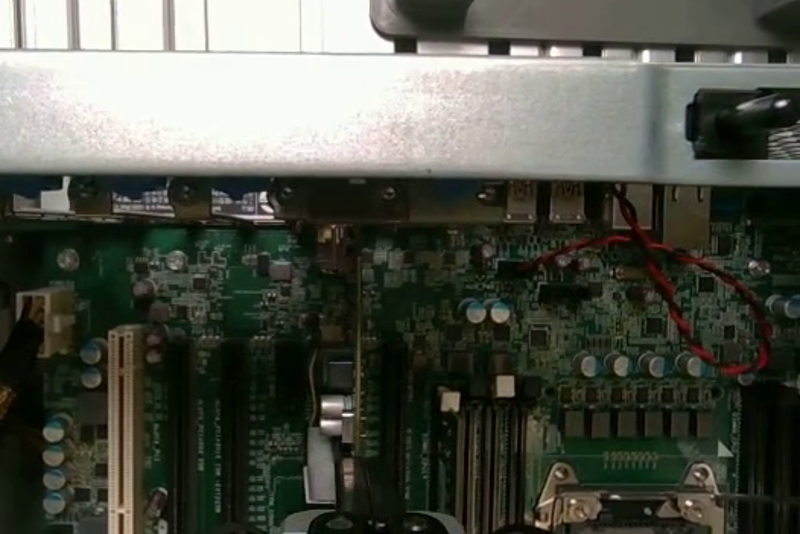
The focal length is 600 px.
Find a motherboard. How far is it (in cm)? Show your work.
Pixel: (539, 396)
Opposite edges: (44, 385), (742, 397)
Apparent size = sqrt((742 - 44)**2 + (397 - 385)**2) = 698 px
True size ~ 27.7 cm
Depth = focal length * true size / apparent size = 600 * 27.7 / 698 = 23.8 cm
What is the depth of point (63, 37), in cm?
24.4
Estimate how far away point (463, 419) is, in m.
0.23
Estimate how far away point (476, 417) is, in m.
0.23
